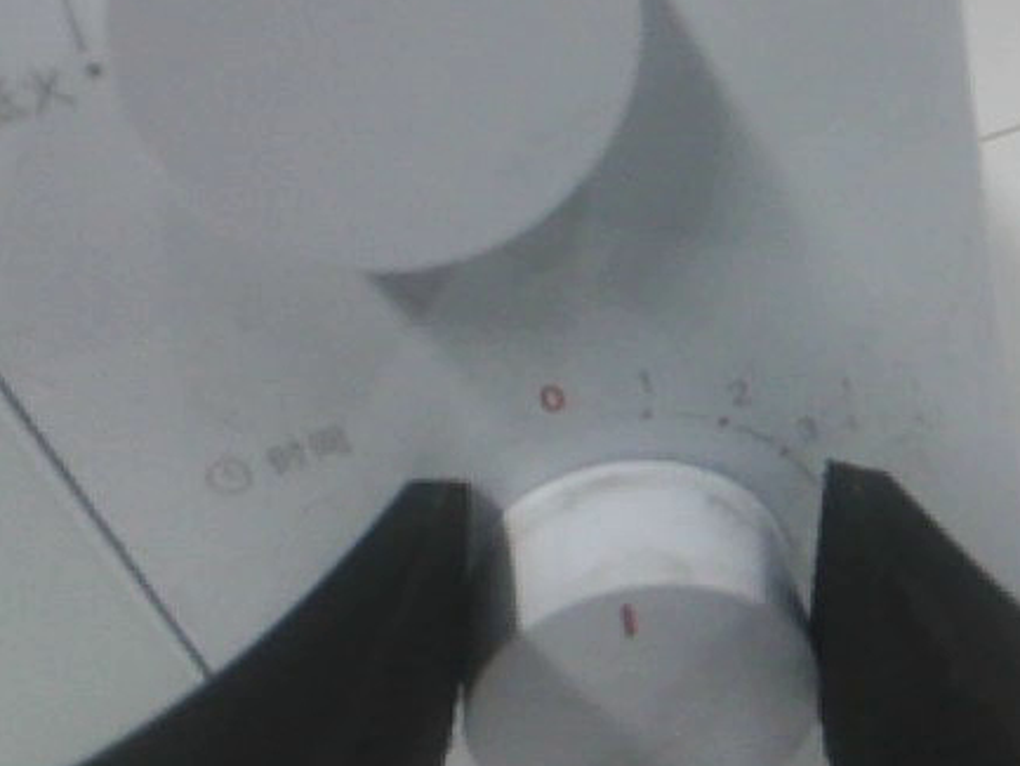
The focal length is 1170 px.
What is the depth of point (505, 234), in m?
0.089
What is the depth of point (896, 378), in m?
0.123
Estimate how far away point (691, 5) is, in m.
0.100
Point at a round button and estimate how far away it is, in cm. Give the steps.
Location: (373, 8)
Endpoints: (102, 3), (639, 3)
Size in pixels = 639 - 102 = 537 px
True size ≈ 3.5 cm
Distance from the camera = focal length · true size / size in pixels = 1170 · 3.5 / 537 = 7.6 cm
